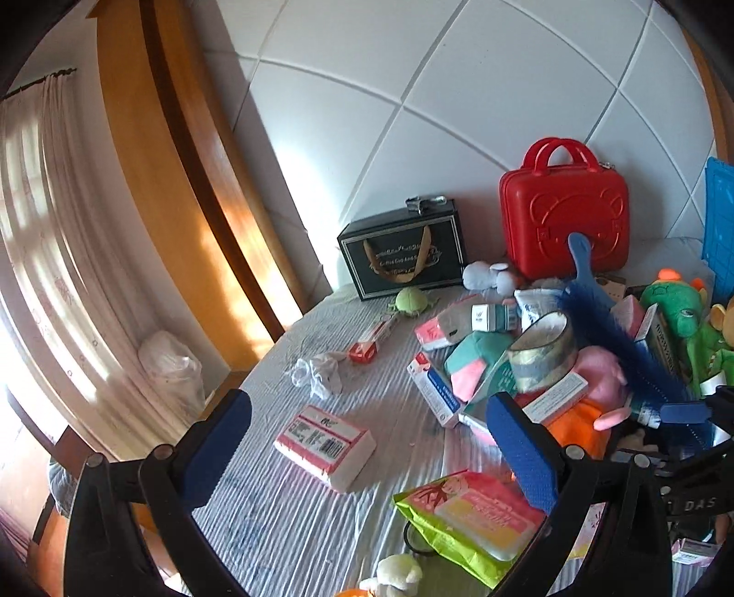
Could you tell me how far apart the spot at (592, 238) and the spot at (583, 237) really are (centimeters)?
4 cm.
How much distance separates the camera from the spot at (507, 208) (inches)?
19 in.
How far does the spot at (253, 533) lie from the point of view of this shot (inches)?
11 in.
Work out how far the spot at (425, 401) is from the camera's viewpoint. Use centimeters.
41 cm.
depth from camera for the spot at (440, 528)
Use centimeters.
19 cm.
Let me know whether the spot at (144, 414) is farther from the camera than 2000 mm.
Nope.
